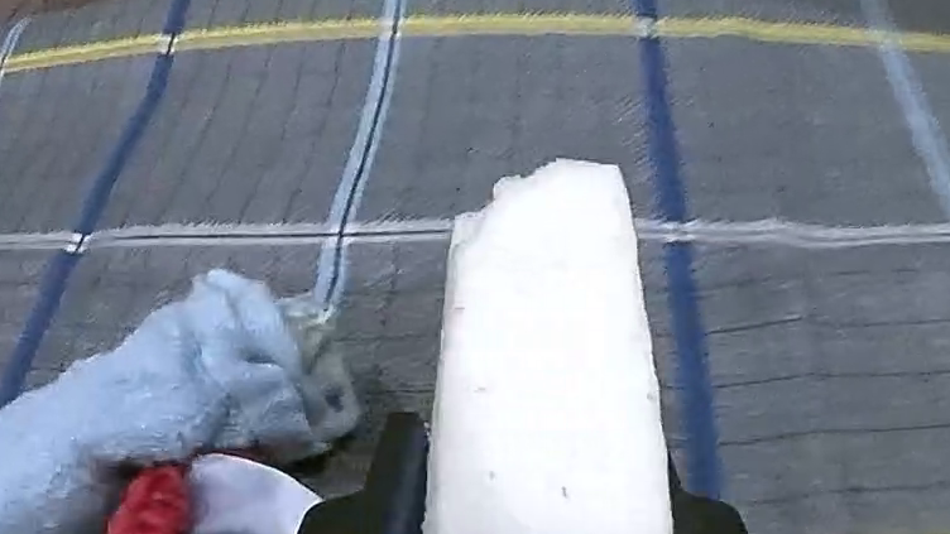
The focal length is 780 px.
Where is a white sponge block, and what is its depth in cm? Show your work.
Location: (546, 391)
Opposite edges: (430, 426), (665, 437)
Span in pixels = sqrt((665 - 430)**2 + (437 - 426)**2) = 235 px
Real span ~ 3.0 cm
Distance = focal length * real span / span in pixels = 780 * 3.0 / 235 = 10.0 cm
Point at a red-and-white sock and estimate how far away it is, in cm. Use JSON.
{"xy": [173, 518], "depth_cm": 14.4}
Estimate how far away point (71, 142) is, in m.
0.283
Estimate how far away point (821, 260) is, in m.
0.221
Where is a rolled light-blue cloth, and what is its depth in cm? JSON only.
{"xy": [123, 417], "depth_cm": 14.4}
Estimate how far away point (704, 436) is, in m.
0.185
